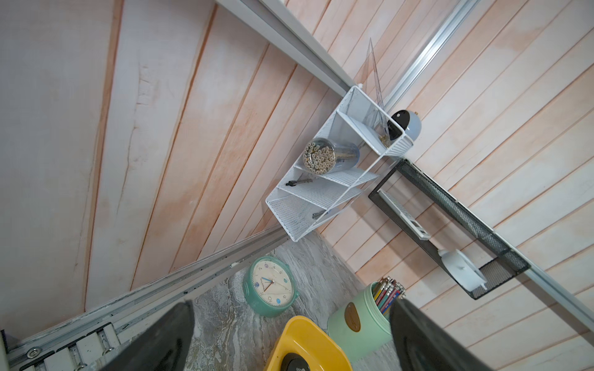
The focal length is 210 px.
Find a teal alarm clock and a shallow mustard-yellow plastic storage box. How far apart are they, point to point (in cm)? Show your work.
Teal alarm clock: at (271, 292), depth ≈ 45.7 cm
Shallow mustard-yellow plastic storage box: at (304, 339), depth ≈ 43.4 cm
Difference across the image ≈ 10.7 cm
Depth difference = 45.7 - 43.4 = 2.3 cm
Distance = √(difference across the image² + depth difference²) = √(10.7² + 2.3²) = 10.9 cm
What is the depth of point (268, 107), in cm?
32.3
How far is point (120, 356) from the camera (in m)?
0.063
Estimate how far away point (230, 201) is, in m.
0.432
